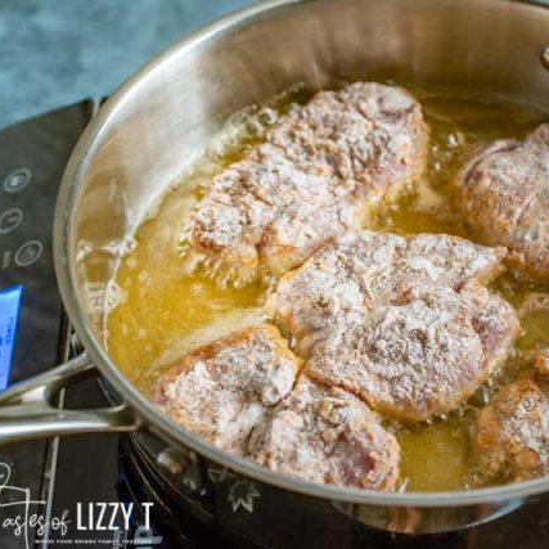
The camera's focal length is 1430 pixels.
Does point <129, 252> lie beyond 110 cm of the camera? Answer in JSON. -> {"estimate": false}
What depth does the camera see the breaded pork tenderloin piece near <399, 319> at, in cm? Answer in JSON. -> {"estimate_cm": 56.8}
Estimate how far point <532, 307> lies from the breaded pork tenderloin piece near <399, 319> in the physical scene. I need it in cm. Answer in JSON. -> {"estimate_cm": 6.3}
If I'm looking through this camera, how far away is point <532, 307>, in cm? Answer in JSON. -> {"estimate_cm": 59.6}
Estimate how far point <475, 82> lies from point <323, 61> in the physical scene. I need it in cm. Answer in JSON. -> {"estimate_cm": 7.4}
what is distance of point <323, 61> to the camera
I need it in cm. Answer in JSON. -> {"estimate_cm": 66.9}
